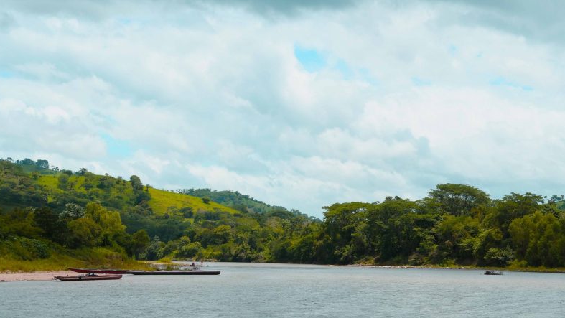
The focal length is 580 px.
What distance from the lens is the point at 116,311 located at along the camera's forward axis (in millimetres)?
60381

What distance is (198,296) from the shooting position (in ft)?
260

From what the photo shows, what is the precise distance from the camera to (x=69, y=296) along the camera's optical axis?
73397 millimetres

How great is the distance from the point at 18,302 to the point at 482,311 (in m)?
50.7

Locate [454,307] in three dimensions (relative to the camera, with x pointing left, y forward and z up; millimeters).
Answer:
(-19518, 66186, -16818)

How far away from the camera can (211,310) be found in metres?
62.5

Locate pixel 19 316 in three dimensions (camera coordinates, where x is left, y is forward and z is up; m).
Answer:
(24.17, 53.89, -14.45)

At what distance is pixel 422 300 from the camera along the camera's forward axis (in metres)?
73.8

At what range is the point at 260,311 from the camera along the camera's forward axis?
61.6 metres

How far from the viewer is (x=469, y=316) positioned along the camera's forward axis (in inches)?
2322

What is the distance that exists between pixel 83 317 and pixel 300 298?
30.3 m

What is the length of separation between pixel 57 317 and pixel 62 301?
13.9 m

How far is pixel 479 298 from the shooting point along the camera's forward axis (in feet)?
248

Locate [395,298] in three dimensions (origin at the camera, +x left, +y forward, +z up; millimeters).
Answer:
(-14649, 75465, -18060)

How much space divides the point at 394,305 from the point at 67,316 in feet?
117

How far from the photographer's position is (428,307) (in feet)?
217
